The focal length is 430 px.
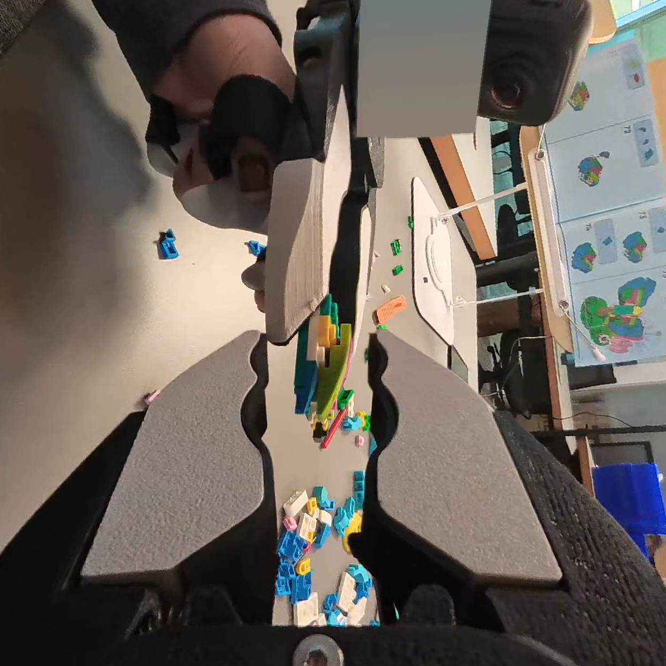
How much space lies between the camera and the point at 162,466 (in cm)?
7.8

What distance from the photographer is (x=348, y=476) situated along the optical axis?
0.366 metres

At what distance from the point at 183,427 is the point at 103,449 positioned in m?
0.015

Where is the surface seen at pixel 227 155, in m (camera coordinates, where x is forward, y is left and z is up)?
(0.153, 0.037, 0.060)

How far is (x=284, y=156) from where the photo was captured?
0.455 ft

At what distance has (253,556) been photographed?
0.069 meters

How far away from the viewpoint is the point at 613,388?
3792 millimetres

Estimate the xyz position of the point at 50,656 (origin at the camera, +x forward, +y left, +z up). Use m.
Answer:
(0.050, 0.035, -0.041)

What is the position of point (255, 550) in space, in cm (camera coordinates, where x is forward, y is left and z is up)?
(6.9, 1.3, -3.6)

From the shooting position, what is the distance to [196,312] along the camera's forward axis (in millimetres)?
253

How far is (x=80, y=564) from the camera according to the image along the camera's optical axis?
2.39 inches

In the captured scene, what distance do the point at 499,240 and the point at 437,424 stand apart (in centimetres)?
288.8

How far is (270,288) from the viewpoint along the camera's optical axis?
0.131 m

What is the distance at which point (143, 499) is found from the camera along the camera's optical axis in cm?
7.1

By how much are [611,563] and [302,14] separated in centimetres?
25.1
